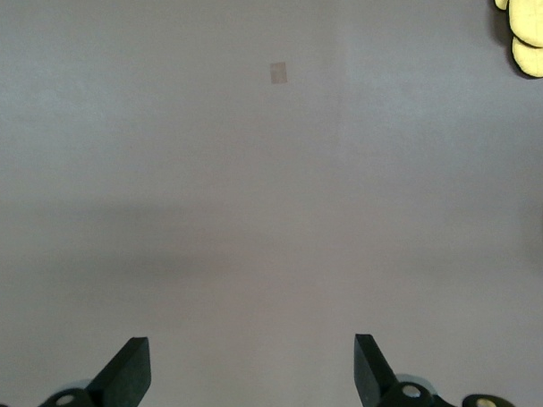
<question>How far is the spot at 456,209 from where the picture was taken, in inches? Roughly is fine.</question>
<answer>22 in.</answer>
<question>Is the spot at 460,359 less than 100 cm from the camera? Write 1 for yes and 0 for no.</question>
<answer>1</answer>
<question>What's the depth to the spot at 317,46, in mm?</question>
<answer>514 mm.</answer>
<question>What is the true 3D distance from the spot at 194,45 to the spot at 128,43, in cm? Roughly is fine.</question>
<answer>10 cm.</answer>
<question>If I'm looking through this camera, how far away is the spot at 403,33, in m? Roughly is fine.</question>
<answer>0.51 m.</answer>
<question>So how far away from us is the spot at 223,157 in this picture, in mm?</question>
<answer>540 mm.</answer>
